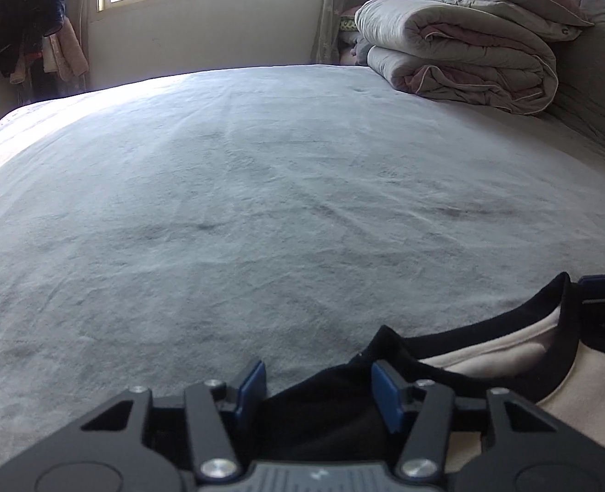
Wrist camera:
pixel [579, 93] depth estimate (millimetres): 700
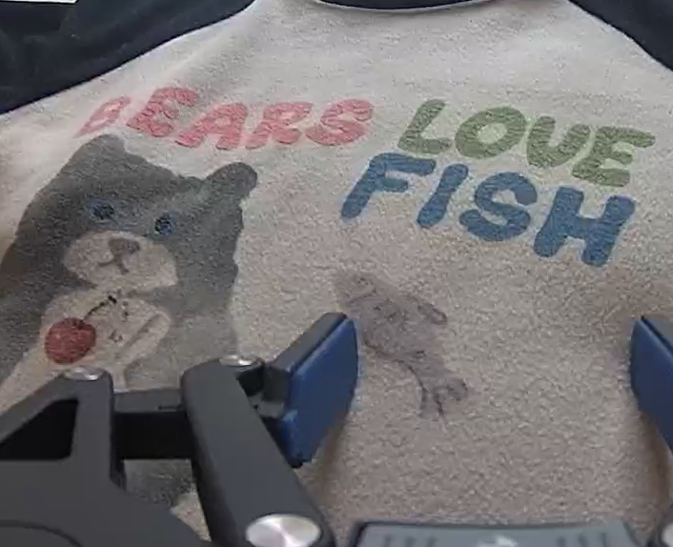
pixel [14, 480] depth estimate (millimetres): 68
